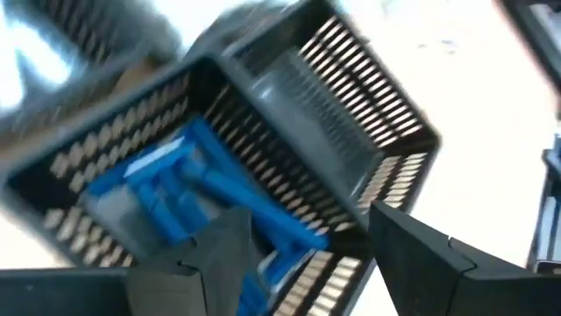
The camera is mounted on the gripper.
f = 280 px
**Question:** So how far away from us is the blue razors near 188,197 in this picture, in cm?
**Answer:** 15.9 cm.

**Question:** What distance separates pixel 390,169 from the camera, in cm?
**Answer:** 23.7 cm.

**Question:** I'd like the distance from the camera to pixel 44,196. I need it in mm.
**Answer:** 117 mm.

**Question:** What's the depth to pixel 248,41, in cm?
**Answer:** 16.4 cm.

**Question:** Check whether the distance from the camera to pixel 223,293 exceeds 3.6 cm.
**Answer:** Yes.

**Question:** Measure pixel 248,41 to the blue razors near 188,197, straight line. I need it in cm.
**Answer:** 9.6 cm.

